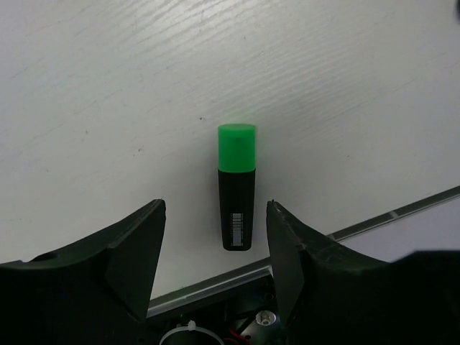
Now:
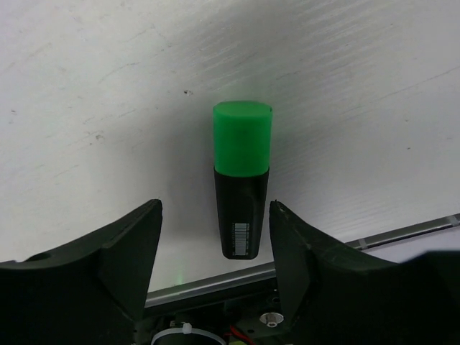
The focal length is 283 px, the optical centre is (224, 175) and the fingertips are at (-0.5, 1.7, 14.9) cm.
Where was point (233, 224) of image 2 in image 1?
[231, 214]
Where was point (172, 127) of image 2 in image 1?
[191, 142]
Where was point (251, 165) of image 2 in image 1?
[243, 164]
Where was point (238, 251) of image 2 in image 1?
[235, 242]
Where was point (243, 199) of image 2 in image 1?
[238, 191]
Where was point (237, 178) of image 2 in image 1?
[234, 174]
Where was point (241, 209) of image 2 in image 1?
[237, 201]
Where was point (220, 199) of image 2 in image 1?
[222, 193]
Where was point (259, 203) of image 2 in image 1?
[249, 194]
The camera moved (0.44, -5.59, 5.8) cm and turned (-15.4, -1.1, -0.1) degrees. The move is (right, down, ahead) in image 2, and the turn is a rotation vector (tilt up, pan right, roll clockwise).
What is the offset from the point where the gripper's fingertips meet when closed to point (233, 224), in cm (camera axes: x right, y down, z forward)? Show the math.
Match in image 1: (231, 214)
Lens distortion: small
Corrected for the turn = (231, 214) rotated by (15.4, 1.1, 0.1) degrees = (236, 137)
Disparity in y = 137 - 224 = -87 px
Pixels from centre = 137 - 175 = -38 px
Depth = (focal length * move down - pixels from centre * move ahead) / disparity = (283 * (-5.59) - (-38) * 5.8) / (-87) = (-1581.97 - (-220.4)) / (-87) = -1361.57 / (-87) = 15.7 cm
Right of the camera = (x - centre x) * depth / focal length = (233 - 224) * 15.7 / 283 = 0.5 cm
Down from the camera = (y - centre y) * depth / focal length = (224 - 175) * 15.7 / 283 = 2.7 cm
From the fingertips = (right, down, depth) - fingertips = (0.5, 2.7, 15.7) - (-0.5, 1.7, 14.9) = (1.0, 1.0, 0.8) cm
Between the fingers? maybe
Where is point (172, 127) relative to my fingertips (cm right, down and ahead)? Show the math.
Match in image 1: (191, 142)
Lens distortion: small
Corrected for the turn = (191, 142) rotated by (15.4, 1.1, 0.1) degrees = (194, 60)
Disparity in y = 60 - 127 = -67 px
Pixels from centre = 60 - 175 = -115 px
Depth = (focal length * move down - pixels from centre * move ahead) / disparity = (283 * (-5.59) - (-115) * 5.8) / (-67) = (-1581.97 - (-667)) / (-67) = -914.97 / (-67) = 13.7 cm
Right of the camera = (x - centre x) * depth / focal length = (172 - 224) * 13.7 / 283 = -2.5 cm
Down from the camera = (y - centre y) * depth / focal length = (127 - 175) * 13.7 / 283 = -2.3 cm
From the fingertips = (right, down, depth) - fingertips = (-2.5, -2.3, 13.7) - (-0.5, 1.7, 14.9) = (-2.0, -4.0, -1.2) cm
Between the fingers? no
